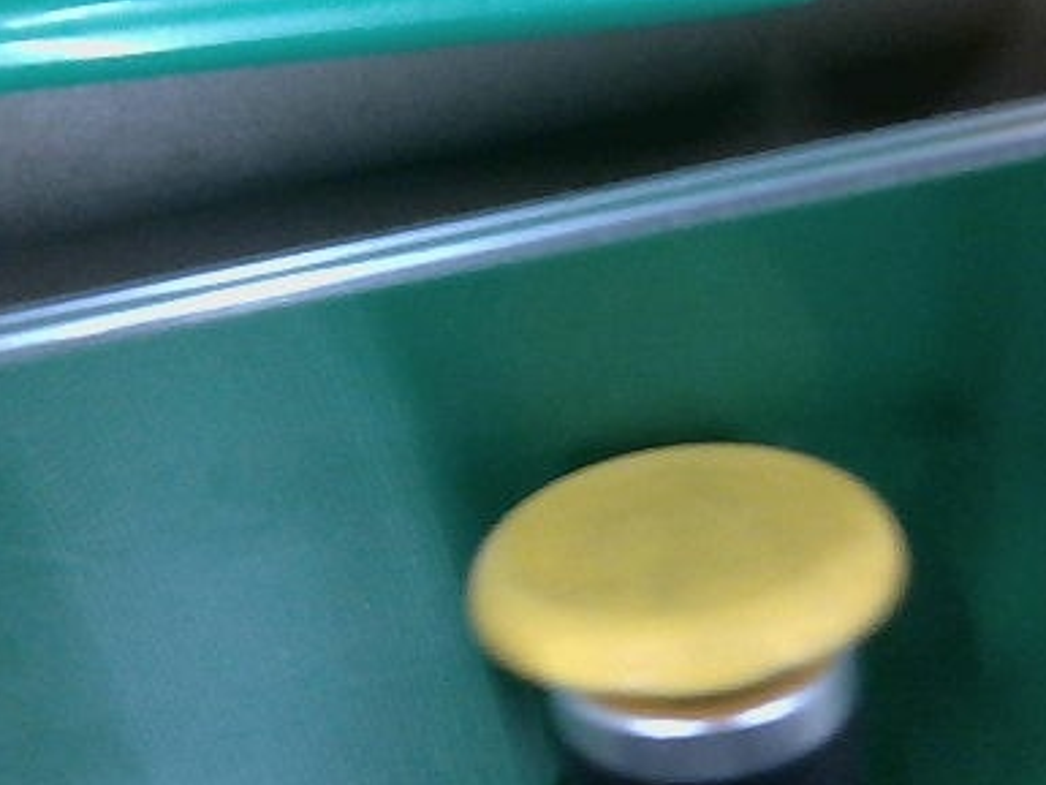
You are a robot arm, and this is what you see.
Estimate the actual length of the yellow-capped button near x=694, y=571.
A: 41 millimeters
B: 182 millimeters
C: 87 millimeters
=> A
